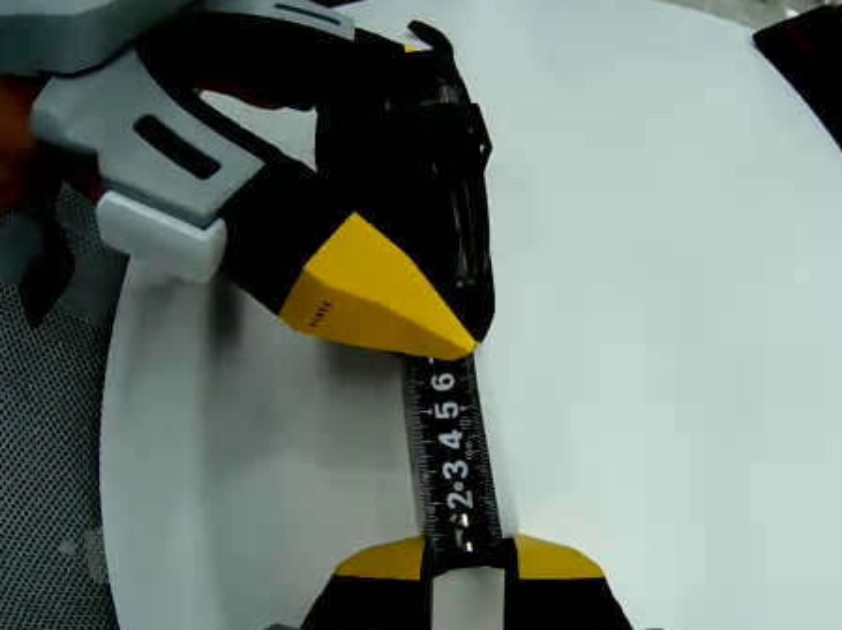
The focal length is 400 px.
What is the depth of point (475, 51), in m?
0.230
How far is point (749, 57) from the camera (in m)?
0.246
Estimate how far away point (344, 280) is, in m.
0.083
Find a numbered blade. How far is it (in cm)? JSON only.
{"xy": [447, 434], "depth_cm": 11.6}
